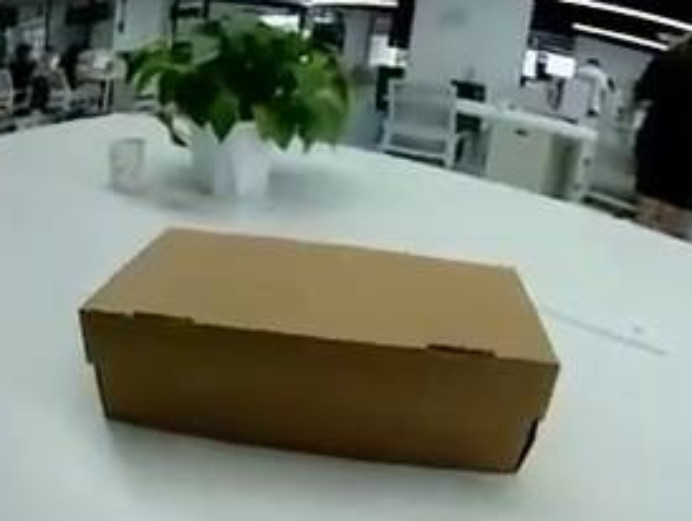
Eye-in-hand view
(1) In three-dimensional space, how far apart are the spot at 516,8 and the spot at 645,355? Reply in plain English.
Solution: About 221.2 inches.
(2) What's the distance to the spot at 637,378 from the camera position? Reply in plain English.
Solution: Around 17.7 inches.
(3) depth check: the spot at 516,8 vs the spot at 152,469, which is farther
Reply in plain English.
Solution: The spot at 516,8 is deeper.
